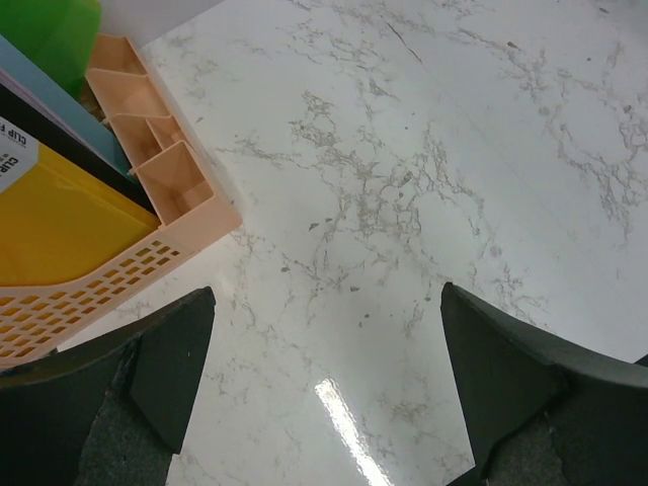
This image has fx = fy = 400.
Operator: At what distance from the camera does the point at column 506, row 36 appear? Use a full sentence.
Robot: The point at column 506, row 36 has a depth from the camera of 0.525 m.
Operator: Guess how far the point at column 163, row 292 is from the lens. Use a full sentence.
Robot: The distance from the camera to the point at column 163, row 292 comes out to 0.483 m.
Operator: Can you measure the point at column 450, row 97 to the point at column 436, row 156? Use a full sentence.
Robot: The Euclidean distance from the point at column 450, row 97 to the point at column 436, row 156 measures 0.086 m.
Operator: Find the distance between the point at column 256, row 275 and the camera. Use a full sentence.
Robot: The photo places the point at column 256, row 275 at a depth of 0.475 m.
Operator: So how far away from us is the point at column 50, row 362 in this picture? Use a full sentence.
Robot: Seen from the camera, the point at column 50, row 362 lies at a depth of 0.079 m.
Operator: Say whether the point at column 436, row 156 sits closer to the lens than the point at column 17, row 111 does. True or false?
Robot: False.
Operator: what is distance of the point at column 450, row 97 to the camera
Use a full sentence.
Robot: In this image, the depth of the point at column 450, row 97 is roughly 0.509 m.
